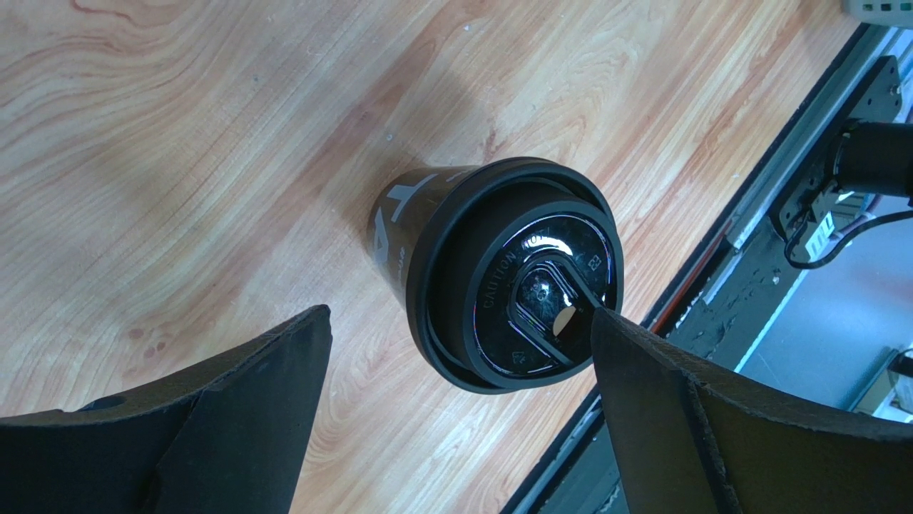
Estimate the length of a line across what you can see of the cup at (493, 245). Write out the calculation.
Real span: about 7.9 cm
Opposite edges: (484, 166), (510, 392)
Span in the image = sqrt((510 - 484)^2 + (392 - 166)^2) = 227 px
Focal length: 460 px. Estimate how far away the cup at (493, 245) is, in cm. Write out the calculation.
Depth = focal length * real span / span in the image = 460 * 7.9 / 227 = 16.0 cm
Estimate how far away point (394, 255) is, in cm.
17.8
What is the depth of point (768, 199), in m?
0.41
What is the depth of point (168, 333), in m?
0.21
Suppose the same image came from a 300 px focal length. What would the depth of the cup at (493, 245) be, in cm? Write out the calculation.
Depth = focal length * real span / span in the image = 300 * 7.9 / 227 = 10.4 cm
